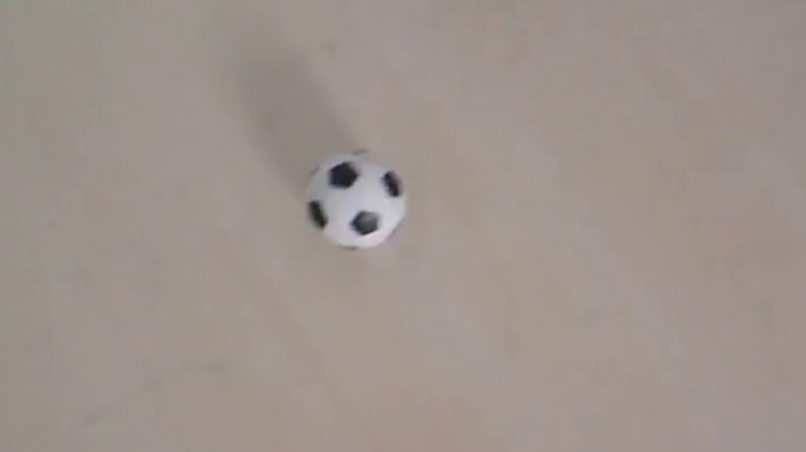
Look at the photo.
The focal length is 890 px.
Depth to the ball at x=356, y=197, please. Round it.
12 in
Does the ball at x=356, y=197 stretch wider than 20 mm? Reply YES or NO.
YES
